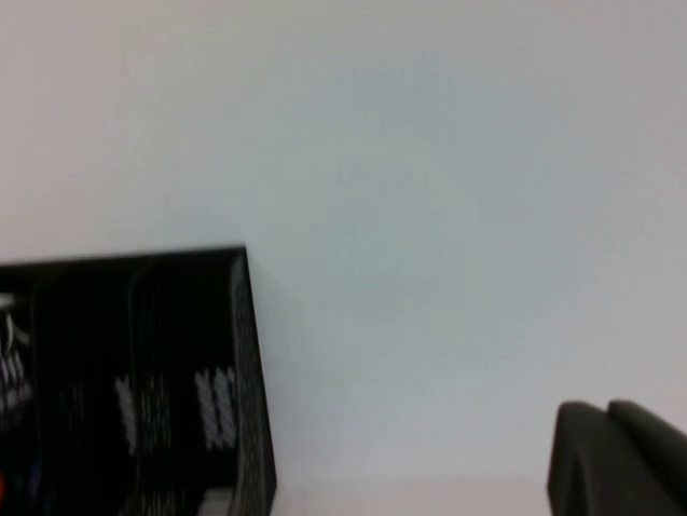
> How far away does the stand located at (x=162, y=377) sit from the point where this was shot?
61.0 centimeters
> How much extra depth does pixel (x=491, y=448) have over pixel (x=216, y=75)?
9.9 centimeters
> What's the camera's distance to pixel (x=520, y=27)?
56.3 centimeters
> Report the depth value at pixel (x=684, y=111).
58.0 centimeters
